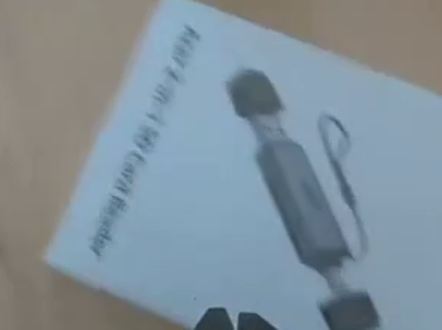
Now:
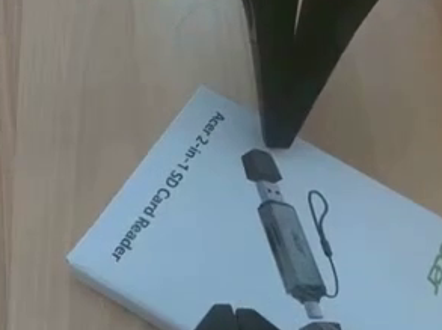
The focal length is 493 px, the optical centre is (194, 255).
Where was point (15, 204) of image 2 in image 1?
out of view
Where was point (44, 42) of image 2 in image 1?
out of view
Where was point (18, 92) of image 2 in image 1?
out of view
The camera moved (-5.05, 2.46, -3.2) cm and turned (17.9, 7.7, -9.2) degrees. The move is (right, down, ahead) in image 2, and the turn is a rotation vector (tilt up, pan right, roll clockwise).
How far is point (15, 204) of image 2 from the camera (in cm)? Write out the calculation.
Same point in image 1: out of view, so can't triangulate
Depth by eye ≈ 18.2 cm
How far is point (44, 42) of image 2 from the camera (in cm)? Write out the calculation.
Same point in image 1: out of view, so can't triangulate
Depth by eye ≈ 20.9 cm
